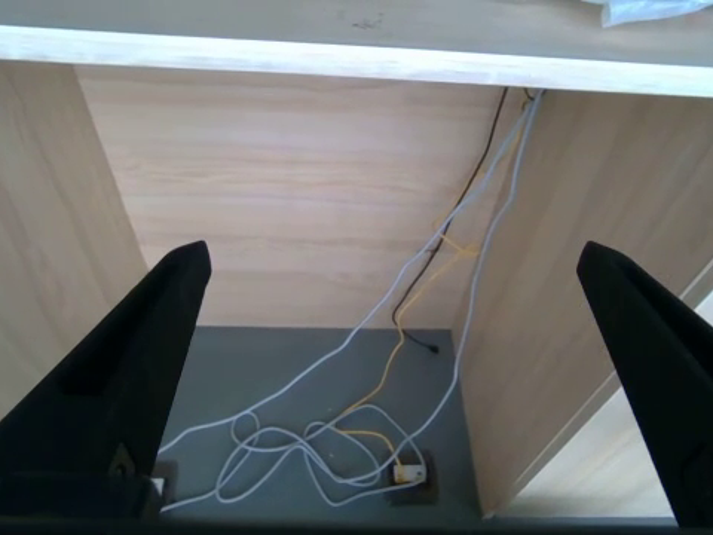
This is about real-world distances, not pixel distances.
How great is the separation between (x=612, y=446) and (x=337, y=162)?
651 millimetres

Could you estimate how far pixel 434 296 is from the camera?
4.068 ft

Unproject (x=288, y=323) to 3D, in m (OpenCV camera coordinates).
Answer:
(-0.173, 0.148, 1.321)

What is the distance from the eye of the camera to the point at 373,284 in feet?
3.97

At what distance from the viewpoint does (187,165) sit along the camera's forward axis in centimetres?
95.9

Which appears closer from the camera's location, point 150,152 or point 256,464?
point 150,152

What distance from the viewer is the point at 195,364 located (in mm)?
1252

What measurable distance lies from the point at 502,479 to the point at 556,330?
36.5 centimetres

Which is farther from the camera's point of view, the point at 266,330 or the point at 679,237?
the point at 266,330

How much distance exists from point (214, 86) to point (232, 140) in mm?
102

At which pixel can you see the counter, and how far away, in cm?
(331, 43), 25.1 cm

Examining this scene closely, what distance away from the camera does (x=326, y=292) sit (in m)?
1.23

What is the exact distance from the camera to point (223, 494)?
1.07m

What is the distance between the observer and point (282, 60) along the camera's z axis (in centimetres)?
25.5

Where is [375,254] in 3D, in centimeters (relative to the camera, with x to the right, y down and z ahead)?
(4.5, -2.6, 113.5)

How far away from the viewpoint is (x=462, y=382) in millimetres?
1218

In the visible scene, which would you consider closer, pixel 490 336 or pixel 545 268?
pixel 545 268

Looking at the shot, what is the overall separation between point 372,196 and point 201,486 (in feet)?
2.33
